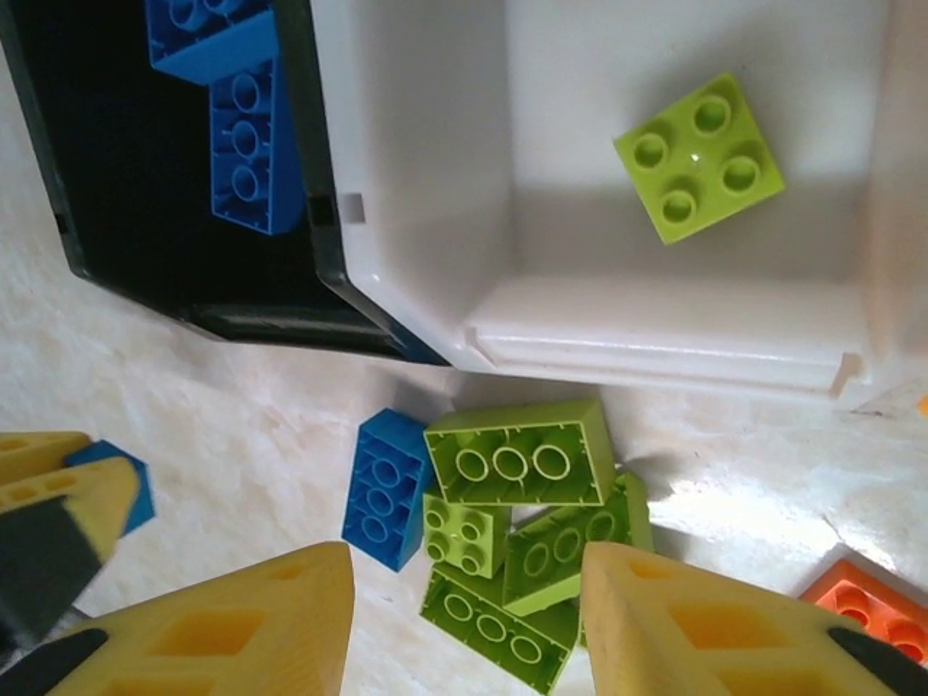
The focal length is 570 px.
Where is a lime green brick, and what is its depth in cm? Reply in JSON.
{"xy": [701, 166], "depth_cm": 14.2}
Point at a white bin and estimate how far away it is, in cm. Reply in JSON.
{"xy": [498, 231], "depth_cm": 18.4}
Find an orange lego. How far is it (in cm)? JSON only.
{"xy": [846, 590], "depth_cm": 17.5}
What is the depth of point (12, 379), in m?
0.422
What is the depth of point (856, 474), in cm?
17.0
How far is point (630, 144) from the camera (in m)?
0.147
